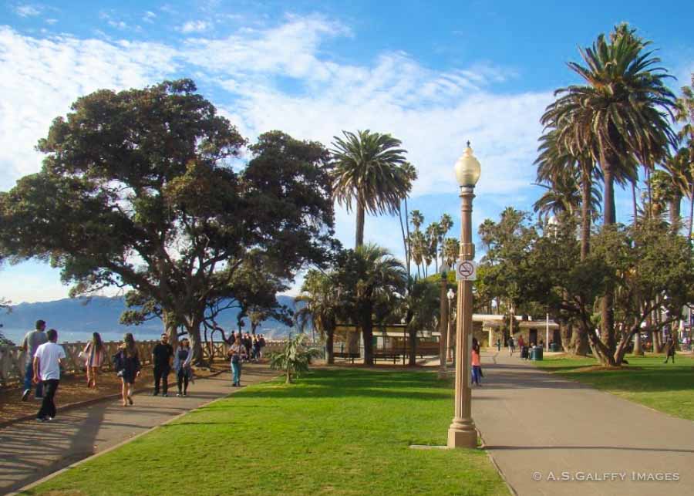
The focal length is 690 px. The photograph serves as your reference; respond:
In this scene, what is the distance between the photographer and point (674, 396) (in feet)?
63.9

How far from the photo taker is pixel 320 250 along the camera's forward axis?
1162 inches

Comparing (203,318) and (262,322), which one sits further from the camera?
(262,322)

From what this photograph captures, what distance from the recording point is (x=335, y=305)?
36469 mm

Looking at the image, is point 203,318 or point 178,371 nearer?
point 178,371

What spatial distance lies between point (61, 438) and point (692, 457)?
32.4 ft

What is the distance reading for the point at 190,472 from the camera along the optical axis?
8.48 metres

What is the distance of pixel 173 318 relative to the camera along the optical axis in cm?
2998

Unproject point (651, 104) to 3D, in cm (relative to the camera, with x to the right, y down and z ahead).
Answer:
(1517, -715, 3453)

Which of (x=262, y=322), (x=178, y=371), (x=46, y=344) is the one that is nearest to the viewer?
(x=46, y=344)

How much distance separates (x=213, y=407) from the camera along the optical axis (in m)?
16.3

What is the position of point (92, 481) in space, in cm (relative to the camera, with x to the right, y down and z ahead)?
(-292, 268, 793)

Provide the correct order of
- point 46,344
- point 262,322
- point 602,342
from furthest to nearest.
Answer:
point 262,322
point 602,342
point 46,344

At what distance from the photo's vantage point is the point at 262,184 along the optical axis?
28469 mm

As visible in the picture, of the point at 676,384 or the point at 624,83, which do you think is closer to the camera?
the point at 676,384

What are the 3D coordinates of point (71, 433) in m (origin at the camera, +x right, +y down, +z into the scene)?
(-4.87, 3.27, 12.23)

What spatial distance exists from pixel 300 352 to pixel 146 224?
8104 millimetres

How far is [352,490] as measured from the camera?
7.60m

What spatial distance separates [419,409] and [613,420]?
13.7 ft

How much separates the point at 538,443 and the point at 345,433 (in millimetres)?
3175

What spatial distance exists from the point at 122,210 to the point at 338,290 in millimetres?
12531

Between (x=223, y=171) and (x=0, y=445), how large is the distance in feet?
59.3

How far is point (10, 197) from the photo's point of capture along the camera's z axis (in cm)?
2339
